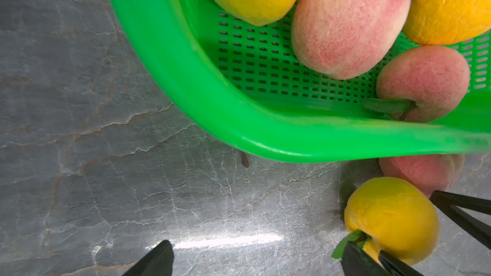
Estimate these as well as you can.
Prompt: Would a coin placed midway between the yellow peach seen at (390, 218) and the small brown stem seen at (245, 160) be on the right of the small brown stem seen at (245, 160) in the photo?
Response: yes

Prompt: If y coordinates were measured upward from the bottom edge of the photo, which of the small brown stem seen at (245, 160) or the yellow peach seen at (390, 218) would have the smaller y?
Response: the yellow peach

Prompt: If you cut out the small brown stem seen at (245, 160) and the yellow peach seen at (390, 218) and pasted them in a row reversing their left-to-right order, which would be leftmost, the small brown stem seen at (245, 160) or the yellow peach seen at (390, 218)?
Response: the yellow peach

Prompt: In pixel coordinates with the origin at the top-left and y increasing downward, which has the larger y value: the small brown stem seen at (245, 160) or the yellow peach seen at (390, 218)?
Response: the yellow peach

